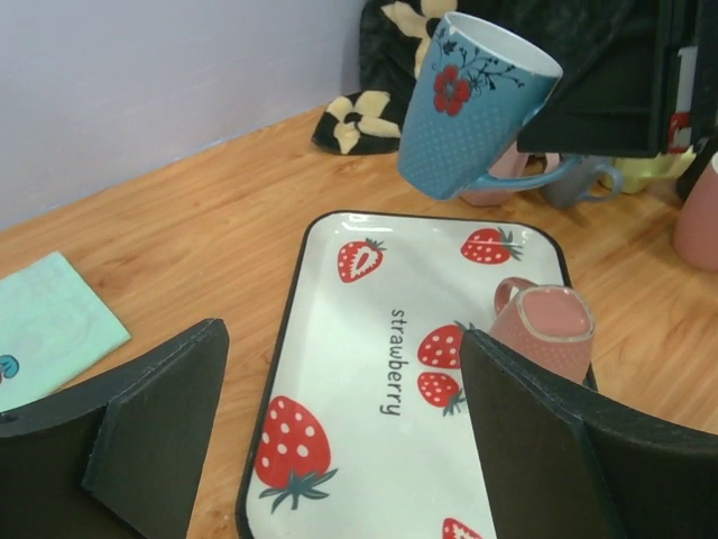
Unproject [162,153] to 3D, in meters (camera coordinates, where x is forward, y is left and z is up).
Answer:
(0.613, 0.254, 0.149)

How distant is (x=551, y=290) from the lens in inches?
13.60

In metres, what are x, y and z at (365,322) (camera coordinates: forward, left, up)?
(0.452, -0.005, -0.050)

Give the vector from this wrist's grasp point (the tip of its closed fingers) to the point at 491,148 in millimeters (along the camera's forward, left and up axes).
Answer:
(159, -89, 96)

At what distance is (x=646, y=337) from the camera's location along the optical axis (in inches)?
17.71

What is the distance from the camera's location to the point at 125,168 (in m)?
0.594

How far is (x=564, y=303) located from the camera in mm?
338

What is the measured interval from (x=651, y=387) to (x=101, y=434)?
45.1 cm

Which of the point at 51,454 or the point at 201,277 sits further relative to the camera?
the point at 201,277

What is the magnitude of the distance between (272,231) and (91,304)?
19.7cm

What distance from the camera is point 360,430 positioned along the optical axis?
1.249 feet

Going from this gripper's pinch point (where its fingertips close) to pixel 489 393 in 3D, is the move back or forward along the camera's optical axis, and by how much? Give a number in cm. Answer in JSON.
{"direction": "back", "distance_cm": 3.0}

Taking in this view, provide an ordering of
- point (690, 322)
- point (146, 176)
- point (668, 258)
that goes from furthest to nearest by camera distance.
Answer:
point (146, 176) > point (668, 258) > point (690, 322)

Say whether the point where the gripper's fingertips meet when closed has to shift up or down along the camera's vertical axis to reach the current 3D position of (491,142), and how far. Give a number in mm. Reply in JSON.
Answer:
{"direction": "up", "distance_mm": 99}

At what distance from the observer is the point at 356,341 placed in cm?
43.8

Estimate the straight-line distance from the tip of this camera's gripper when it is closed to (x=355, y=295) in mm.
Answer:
325

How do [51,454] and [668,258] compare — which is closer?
[51,454]

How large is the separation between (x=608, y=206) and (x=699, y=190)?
110mm

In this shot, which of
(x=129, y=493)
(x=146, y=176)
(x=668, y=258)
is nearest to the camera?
(x=129, y=493)

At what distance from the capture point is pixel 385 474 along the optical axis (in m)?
0.358

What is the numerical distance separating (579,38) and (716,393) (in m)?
0.394

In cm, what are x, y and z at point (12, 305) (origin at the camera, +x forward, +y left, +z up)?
(44.8, 33.2, -3.5)

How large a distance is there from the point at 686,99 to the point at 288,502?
0.338 m

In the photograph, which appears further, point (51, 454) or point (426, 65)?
point (426, 65)

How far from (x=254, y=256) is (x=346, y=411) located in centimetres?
20.5

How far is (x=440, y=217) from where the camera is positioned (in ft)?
1.751

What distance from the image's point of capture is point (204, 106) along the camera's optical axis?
2.019 feet
